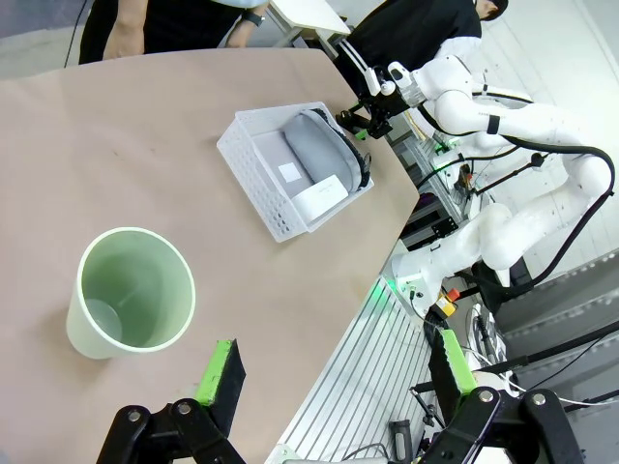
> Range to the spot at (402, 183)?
Approximately 105.3 centimeters
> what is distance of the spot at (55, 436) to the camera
Approximately 23.2 centimeters
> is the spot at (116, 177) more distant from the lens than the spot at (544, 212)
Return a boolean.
False
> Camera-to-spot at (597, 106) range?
Approximately 203.2 centimeters
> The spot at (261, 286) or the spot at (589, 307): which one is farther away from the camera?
The spot at (589, 307)
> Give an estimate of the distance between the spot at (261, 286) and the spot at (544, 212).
Approximately 69.5 centimeters
